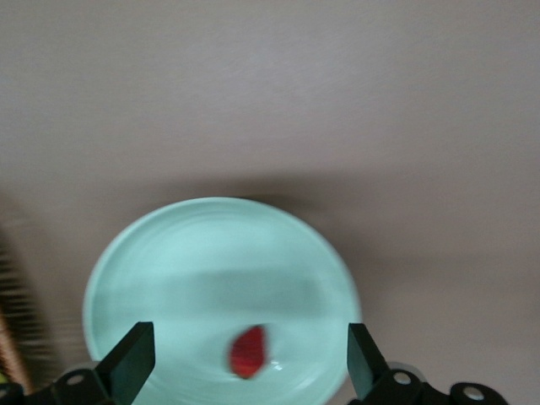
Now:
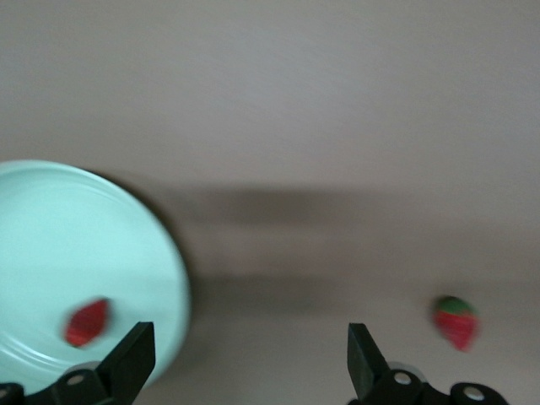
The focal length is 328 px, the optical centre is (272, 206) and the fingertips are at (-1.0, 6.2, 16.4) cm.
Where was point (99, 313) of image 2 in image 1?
[259, 342]
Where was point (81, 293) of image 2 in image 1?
[232, 323]
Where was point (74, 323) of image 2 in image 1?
[237, 357]
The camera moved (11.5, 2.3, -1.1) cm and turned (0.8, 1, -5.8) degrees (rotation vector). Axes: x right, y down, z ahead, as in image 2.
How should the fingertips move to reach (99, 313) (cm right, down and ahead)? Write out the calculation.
In image 1: (259, 342)
Lens distortion: small
Corrected for the turn = (259, 342) rotated by (-0.8, -1, 5.8) degrees = (239, 345)
Disparity in x = 239 - 99 = 140 px
Pixels from centre = 239 - 272 = -33 px
Depth = (focal length * move right - pixels from centre * move ahead) / disparity = (328 * 11.5 - (-33) * (-1.1)) / 140 = (3772 - 36.3) / 140 = 3735.7 / 140 = 26.7 cm
Right of the camera: about -14.3 cm
Down from the camera: about 8.8 cm
From the fingertips = (right, down, depth) - fingertips = (-14.3, 8.8, 26.7) - (-1.0, 6.2, 16.4) = (-13.3, 2.6, 10.3) cm
Between the fingers? no
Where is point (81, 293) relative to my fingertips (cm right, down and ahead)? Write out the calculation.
In image 1: (232, 323)
Lens distortion: small
Corrected for the turn = (232, 323) rotated by (-0.8, -1, 5.8) degrees = (214, 324)
Disparity in x = 214 - 81 = 133 px
Pixels from centre = 214 - 272 = -58 px
Depth = (focal length * move right - pixels from centre * move ahead) / disparity = (328 * 11.5 - (-58) * (-1.1)) / 133 = (3772 - 63.8) / 133 = 3708.2 / 133 = 27.9 cm
Right of the camera: about -16.4 cm
Down from the camera: about 7.5 cm
From the fingertips = (right, down, depth) - fingertips = (-16.4, 7.5, 27.9) - (-1.0, 6.2, 16.4) = (-15.4, 1.3, 11.5) cm
Between the fingers? no
